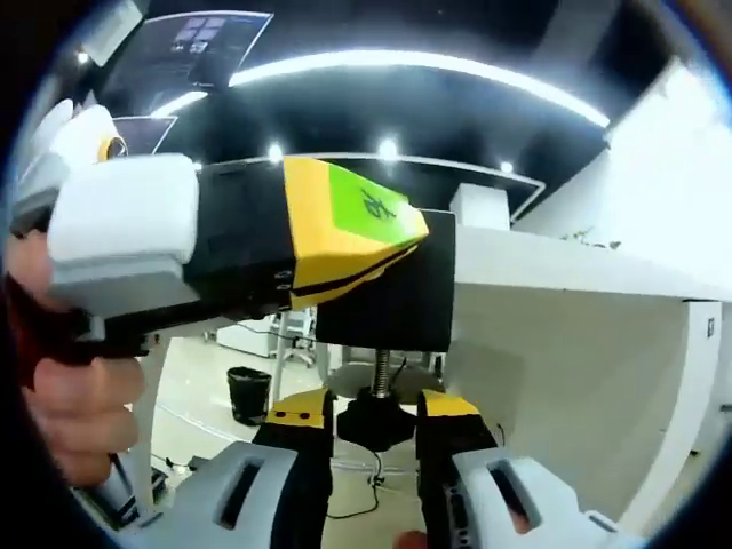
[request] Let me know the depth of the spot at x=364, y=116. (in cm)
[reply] 241.5
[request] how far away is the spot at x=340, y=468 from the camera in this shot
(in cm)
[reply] 77.5
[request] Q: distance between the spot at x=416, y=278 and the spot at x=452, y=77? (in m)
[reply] 2.655
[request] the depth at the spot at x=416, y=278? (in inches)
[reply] 3.3
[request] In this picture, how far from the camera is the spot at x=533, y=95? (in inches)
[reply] 62.7
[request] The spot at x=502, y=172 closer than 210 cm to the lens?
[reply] no
